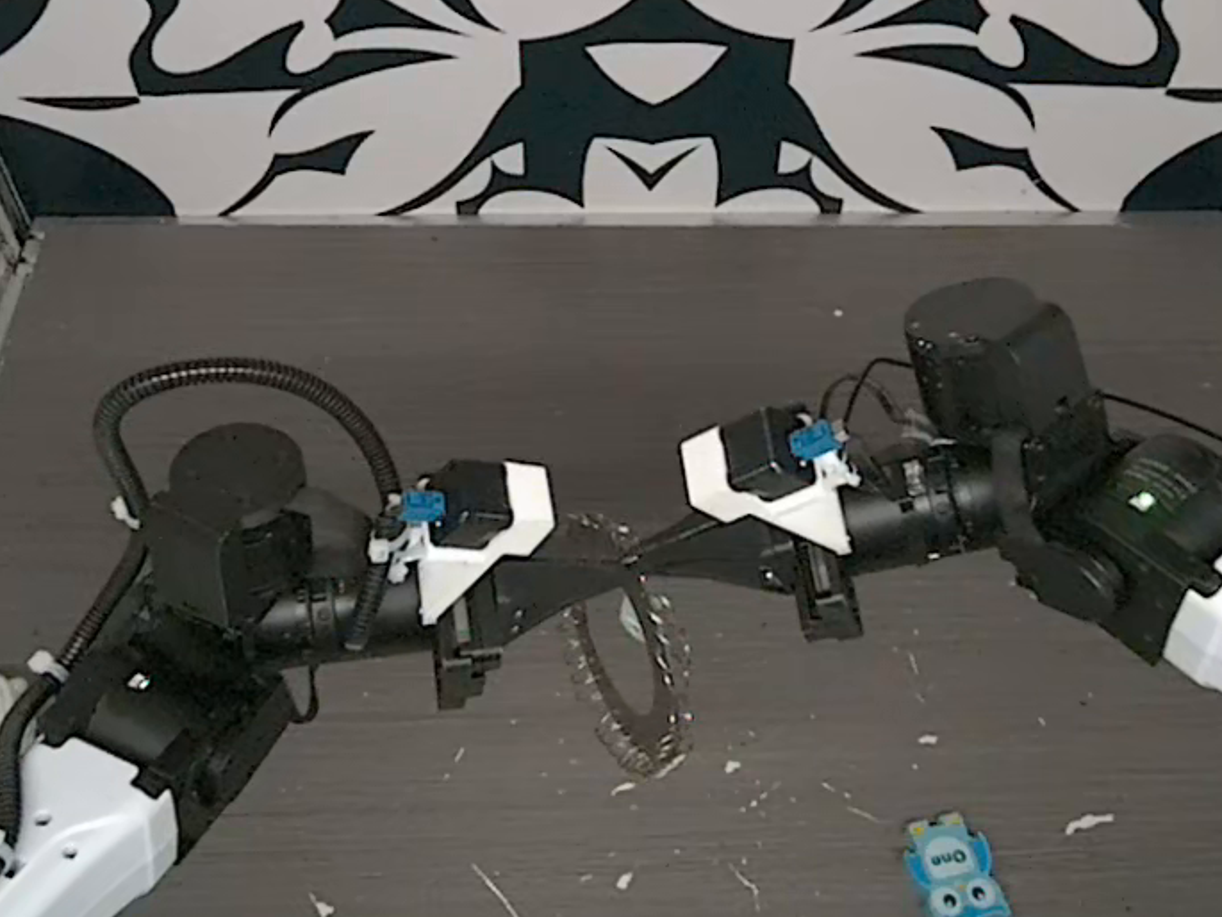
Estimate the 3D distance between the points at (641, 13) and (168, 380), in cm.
70.2
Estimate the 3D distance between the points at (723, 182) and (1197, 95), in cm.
41.9
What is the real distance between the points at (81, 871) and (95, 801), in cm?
2.6
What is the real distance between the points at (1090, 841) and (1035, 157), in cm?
61.4
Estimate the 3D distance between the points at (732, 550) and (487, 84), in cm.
64.2
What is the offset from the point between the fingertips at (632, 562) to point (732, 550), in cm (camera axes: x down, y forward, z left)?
-1.2, -4.1, -4.5
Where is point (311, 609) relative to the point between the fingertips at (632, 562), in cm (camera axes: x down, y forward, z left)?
1.5, -4.4, 14.8
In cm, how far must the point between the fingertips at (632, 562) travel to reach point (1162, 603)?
24.3
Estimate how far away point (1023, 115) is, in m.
1.201
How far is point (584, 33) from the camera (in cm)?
111.2
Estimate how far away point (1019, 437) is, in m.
0.571
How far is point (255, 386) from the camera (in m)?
0.516
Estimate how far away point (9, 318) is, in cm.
120.0
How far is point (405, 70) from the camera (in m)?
1.138
